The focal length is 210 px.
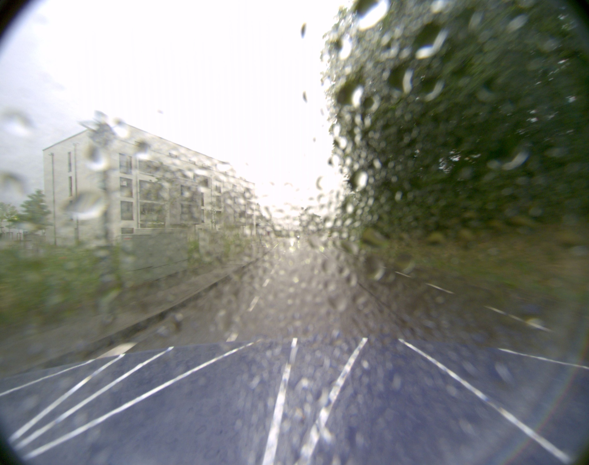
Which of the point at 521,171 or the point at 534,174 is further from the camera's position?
the point at 534,174

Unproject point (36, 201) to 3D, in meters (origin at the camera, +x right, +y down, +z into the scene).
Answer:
(-13.90, -1.79, 11.10)

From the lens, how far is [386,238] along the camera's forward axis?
57.2ft

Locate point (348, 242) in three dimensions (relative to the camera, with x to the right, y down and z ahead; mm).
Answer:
(6410, 935, 25108)

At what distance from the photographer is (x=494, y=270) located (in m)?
6.46

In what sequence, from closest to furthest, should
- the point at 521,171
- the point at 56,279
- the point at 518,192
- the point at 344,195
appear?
the point at 56,279 < the point at 518,192 < the point at 521,171 < the point at 344,195

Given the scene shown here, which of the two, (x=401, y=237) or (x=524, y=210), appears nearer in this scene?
(x=524, y=210)

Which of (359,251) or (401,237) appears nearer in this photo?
(401,237)

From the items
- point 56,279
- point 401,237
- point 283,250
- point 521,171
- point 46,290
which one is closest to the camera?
point 46,290

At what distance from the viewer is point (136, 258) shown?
5.68 metres

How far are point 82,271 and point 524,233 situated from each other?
13.7 m

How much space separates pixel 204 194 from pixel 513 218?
3824cm

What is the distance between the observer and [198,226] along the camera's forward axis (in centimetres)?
3546

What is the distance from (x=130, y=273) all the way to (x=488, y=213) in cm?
1276

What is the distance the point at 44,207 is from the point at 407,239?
2205 centimetres

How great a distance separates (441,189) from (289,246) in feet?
59.9

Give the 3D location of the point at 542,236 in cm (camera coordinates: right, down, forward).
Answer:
(798, 4, 670)

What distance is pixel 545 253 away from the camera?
6016 millimetres

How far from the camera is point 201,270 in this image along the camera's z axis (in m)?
9.61

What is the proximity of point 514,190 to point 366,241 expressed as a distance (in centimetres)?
1435

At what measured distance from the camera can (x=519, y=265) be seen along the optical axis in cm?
607

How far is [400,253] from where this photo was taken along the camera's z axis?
12331 mm

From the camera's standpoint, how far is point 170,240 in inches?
281
